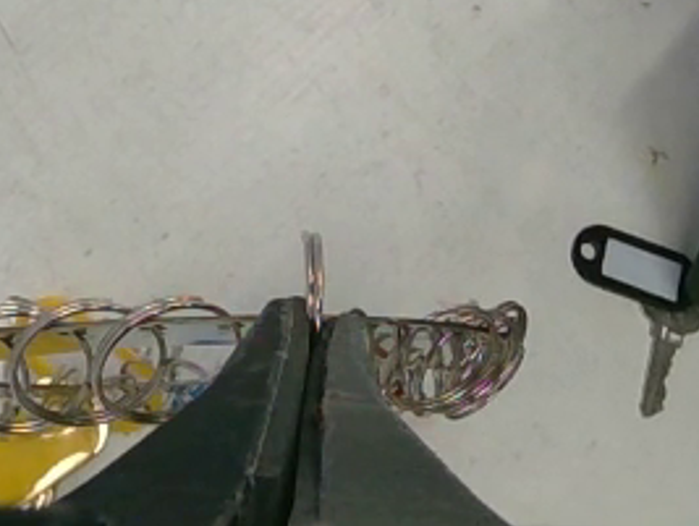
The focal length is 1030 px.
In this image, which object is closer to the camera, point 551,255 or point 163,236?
point 163,236

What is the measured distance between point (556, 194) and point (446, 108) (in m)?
0.049

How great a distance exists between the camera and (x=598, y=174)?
36.7 centimetres

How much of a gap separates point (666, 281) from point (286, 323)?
0.258 meters

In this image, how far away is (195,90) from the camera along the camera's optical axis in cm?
32.9

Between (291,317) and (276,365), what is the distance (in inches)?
0.84

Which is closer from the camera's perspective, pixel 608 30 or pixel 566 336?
pixel 566 336

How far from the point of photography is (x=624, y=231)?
0.365m

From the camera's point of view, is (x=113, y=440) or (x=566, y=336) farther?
(x=566, y=336)

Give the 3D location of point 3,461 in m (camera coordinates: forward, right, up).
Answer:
(0.279, -0.093, -0.053)

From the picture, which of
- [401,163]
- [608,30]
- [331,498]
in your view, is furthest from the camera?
[608,30]

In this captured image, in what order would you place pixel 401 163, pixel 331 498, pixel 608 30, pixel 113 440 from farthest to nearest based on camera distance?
pixel 608 30 > pixel 401 163 > pixel 113 440 > pixel 331 498

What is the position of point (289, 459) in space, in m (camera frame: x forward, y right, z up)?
(0.092, -0.005, -0.017)

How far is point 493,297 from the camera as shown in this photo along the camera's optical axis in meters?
0.344

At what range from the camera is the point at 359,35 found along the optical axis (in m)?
0.351

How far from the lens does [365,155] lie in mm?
342

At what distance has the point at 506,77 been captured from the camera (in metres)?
0.364

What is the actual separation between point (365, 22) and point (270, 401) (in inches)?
10.47

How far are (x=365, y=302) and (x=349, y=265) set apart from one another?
0.50 inches

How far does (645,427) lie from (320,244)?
5.04 inches

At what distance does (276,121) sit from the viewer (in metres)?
0.335

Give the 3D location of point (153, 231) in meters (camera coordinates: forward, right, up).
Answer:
(0.316, -0.060, 0.010)

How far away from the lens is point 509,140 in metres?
0.359
